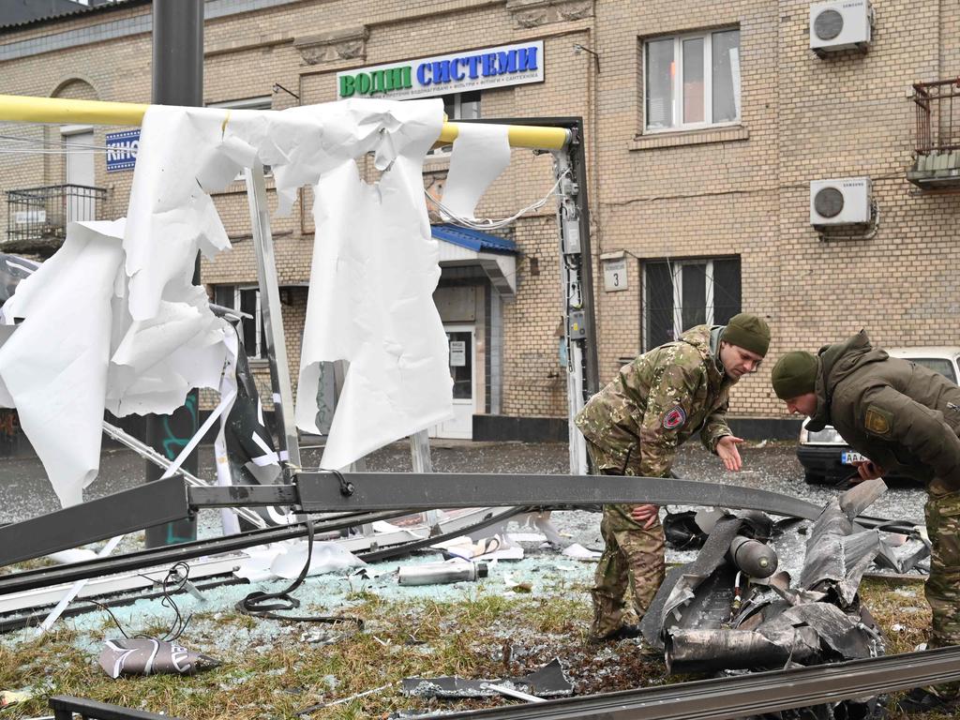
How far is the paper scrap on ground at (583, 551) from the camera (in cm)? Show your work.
Endpoints: (565, 548), (598, 559)
Actual size ≈ 25.3 cm
Size in pixels = √((598 - 565)² + (559 - 548)²) = 35 px
Focal length ≈ 950 px
Distance = focal length × actual size / size in pixels = 950 × 25.3 / 35 = 686.7 cm
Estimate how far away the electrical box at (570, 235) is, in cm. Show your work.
Endpoints: (570, 219), (572, 254)
Actual size ≈ 26.1 cm
Size in pixels = √((572 - 570)² + (254 - 219)²) = 35 px
Distance = focal length × actual size / size in pixels = 950 × 26.1 / 35 = 708.4 cm
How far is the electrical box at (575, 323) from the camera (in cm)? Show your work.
Endpoints: (576, 310), (576, 340)
Actual size ≈ 22.6 cm
Size in pixels = 340 - 310 = 30 px
Distance = focal length × actual size / size in pixels = 950 × 22.6 / 30 = 715.7 cm
